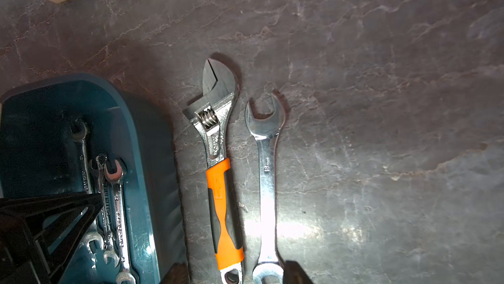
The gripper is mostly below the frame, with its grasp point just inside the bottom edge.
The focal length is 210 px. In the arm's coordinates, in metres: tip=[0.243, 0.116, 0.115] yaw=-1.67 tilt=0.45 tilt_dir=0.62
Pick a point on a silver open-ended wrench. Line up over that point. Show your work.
Silver open-ended wrench: pixel (267, 192)
Spot straight below the gripper: (268, 201)
Gap right in the picture ≈ 0.000 m
Gap up in the picture ≈ 0.008 m
Picture right, in the arm's axes = (cos(yaw), sin(yaw)) = (cos(-1.67), sin(-1.67)) = (-0.099, -0.995)
Picture up, in the arm's axes = (-sin(yaw), cos(yaw)) = (0.995, -0.099)
Move = gap right · picture right + gap up · picture up = 0.000 · (-0.099, -0.995) + 0.008 · (0.995, -0.099) = (0.008, -0.001) m
Target = tip + move = (0.243, 0.116) + (0.008, -0.001) = (0.251, 0.115) m
Length of the move = √(0.008² + (-0.001)²) = 0.008 m
Lined up already (within 0.02 m)? 0.008 < 0.02, so yes
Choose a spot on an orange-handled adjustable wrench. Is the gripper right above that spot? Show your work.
Orange-handled adjustable wrench: pixel (221, 199)
Spot straight below the gripper: (268, 201)
Gap right in the picture ≈ -0.040 m
Gap up in the picture ≈ 0.001 m
Picture right, in the arm's axes = (cos(yaw), sin(yaw)) = (cos(-1.67), sin(-1.67)) = (-0.099, -0.995)
Picture up, in the arm's axes = (-sin(yaw), cos(yaw)) = (0.995, -0.099)
Move = gap right · picture right + gap up · picture up = -0.040 · (-0.099, -0.995) + 0.001 · (0.995, -0.099) = (0.005, 0.040) m
Target = tip + move = (0.243, 0.116) + (0.005, 0.040) = (0.248, 0.156) m
Length of the move = √(0.005² + 0.040²) = 0.040 m
Lined up (within 0.02 m)? 0.040 ≥ 0.02, so no
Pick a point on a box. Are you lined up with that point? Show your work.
Box: pixel (144, 153)
Spot straight below the gripper: (268, 201)
Gap right in the picture ≈ -0.083 m
Gap up in the picture ≈ 0.044 m
Picture right, in the arm's axes = (cos(yaw), sin(yaw)) = (cos(-1.67), sin(-1.67)) = (-0.099, -0.995)
Picture up, in the arm's axes = (-sin(yaw), cos(yaw)) = (0.995, -0.099)
Move = gap right · picture right + gap up · picture up = -0.083 · (-0.099, -0.995) + 0.044 · (0.995, -0.099) = (0.052, 0.078) m
Target = tip + move = (0.243, 0.116) + (0.052, 0.078) = (0.295, 0.194) m
Length of the move = √(0.052² + 0.078²) = 0.094 m
Lined up (within 0.02 m)? 0.094 ≥ 0.02, so no
